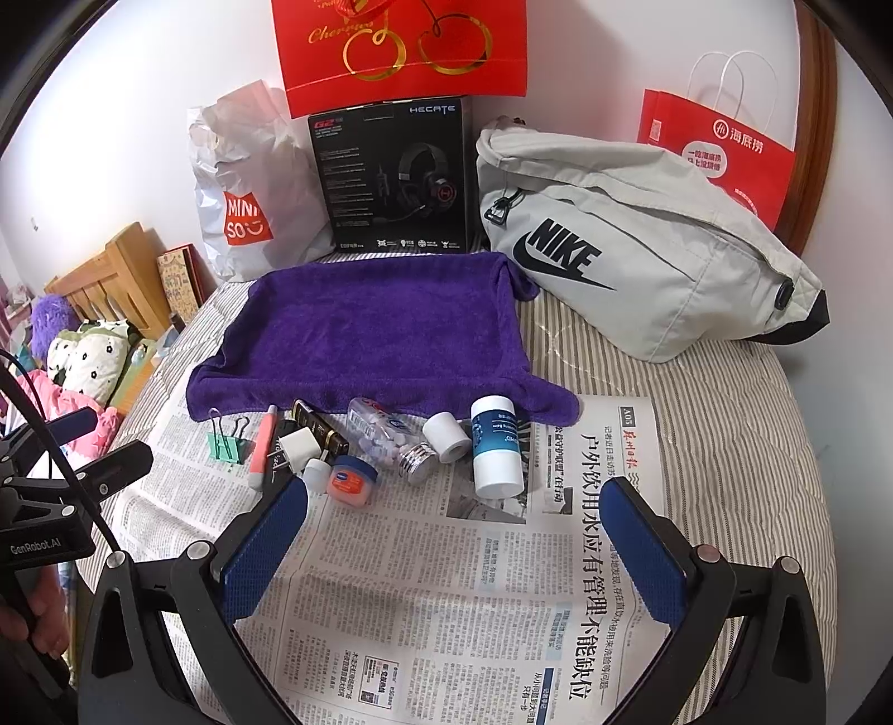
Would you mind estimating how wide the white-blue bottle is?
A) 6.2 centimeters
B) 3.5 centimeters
B) 3.5 centimeters

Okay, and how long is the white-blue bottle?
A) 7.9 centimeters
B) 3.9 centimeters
A) 7.9 centimeters

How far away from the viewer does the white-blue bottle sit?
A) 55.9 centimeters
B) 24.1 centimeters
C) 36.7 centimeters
B) 24.1 centimeters

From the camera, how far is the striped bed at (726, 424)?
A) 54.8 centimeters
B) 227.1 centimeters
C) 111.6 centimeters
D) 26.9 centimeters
D) 26.9 centimeters

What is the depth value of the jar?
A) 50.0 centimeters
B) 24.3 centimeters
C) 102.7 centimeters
B) 24.3 centimeters

